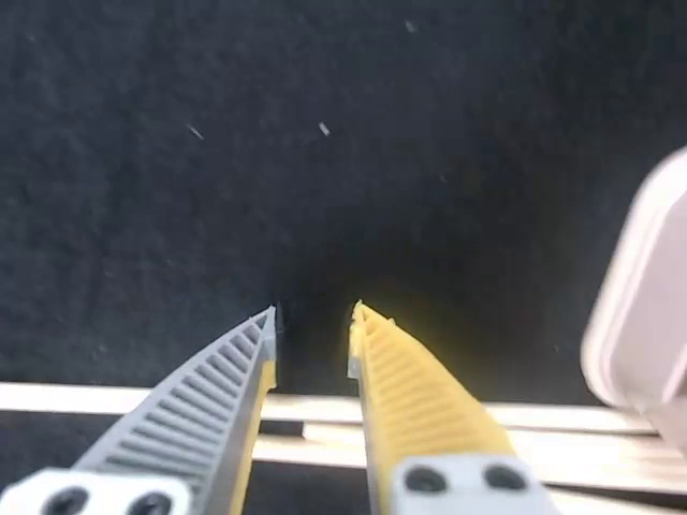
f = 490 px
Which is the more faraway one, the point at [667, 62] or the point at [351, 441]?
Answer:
point at [351, 441]
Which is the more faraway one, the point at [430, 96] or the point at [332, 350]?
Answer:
point at [332, 350]
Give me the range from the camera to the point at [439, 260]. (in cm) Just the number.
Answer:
15.2
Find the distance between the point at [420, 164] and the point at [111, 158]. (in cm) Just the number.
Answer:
9.5
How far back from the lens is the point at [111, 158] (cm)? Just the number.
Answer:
15.2
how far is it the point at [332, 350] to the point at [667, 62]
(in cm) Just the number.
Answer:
12.8
